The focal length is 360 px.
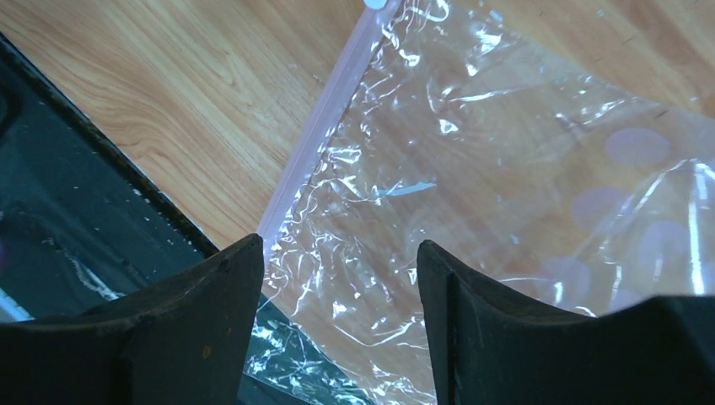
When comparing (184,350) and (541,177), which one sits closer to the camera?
(184,350)

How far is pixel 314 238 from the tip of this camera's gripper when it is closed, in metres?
0.07

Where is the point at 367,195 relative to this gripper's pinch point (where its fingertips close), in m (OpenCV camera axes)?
(0.014, -0.021, 0.067)

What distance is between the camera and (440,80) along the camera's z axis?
0.20 meters

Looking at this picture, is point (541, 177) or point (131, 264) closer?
point (541, 177)

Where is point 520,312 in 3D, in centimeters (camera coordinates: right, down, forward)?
(3.4, 2.3, 7.2)

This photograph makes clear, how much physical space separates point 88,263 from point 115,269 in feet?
0.06

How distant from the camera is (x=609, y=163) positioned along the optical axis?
0.666 feet

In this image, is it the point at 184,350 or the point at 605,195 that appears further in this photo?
the point at 605,195

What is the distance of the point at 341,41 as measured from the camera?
20.3cm

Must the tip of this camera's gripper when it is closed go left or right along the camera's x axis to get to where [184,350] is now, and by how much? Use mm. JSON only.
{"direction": "left", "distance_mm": 32}

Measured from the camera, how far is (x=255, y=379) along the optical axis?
0.786 feet

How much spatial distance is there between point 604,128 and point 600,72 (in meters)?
0.03

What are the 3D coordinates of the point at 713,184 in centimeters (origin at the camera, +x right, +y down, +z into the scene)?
(20.1, -0.9, 20.1)

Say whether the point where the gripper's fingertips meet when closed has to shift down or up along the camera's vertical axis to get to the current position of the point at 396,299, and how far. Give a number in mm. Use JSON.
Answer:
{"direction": "down", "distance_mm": 43}

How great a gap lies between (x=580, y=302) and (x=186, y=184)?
25.1cm

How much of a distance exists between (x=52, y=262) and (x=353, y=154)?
8.24 inches

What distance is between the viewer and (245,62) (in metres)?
0.21

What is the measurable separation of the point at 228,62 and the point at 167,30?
0.134ft

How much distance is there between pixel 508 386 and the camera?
6.2cm

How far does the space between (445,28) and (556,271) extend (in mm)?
155

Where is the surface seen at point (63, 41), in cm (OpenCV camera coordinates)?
(-17.4, -9.5, 21.5)

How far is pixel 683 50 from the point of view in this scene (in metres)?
0.19

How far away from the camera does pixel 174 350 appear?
7.6 cm

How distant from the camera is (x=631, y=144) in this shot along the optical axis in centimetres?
20.0
